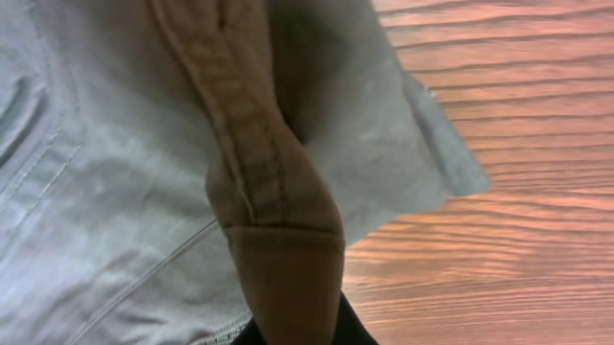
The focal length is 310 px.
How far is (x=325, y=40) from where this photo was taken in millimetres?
140

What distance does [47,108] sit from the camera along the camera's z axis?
0.456ft

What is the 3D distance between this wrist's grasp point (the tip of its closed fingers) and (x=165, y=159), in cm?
9.7

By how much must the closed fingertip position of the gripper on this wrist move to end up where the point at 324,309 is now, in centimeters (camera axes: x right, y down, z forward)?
(0.5, -0.5, -2.9)

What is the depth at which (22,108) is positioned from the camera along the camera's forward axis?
13.8cm

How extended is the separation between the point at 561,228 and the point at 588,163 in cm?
4.7

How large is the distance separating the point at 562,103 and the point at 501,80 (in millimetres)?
39

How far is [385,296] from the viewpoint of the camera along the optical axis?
22.2cm

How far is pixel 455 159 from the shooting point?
0.173m

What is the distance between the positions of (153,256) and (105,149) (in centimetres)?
6.6

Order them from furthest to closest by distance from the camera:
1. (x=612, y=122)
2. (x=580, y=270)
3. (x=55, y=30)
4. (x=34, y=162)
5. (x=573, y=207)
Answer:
(x=580, y=270) → (x=573, y=207) → (x=612, y=122) → (x=34, y=162) → (x=55, y=30)

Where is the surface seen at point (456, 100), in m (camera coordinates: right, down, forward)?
(0.079, -0.037, 0.161)

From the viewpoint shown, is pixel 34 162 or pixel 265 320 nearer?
pixel 265 320

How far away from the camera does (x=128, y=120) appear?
0.474 ft

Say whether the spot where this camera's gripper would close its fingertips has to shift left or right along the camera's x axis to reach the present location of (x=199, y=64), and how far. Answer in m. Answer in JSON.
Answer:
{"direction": "left", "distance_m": 0.046}

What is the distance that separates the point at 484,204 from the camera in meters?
0.191

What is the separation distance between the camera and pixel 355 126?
16.0 centimetres

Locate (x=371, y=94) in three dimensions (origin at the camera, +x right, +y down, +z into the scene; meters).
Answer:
(0.033, -0.038, 0.152)

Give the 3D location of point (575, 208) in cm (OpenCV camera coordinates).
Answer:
(17.1, 2.4, 19.5)

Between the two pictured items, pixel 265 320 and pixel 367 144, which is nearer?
pixel 265 320

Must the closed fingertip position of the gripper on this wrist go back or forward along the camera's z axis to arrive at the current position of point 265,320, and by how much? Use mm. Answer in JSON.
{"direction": "back", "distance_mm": 34}

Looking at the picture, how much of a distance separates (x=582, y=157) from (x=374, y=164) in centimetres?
12.4

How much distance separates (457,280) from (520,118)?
4.62 inches

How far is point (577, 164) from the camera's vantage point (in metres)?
0.181

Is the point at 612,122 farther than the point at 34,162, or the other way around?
the point at 612,122

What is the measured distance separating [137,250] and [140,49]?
4.21 inches

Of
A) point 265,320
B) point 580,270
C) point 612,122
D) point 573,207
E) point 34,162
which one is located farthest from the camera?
point 580,270
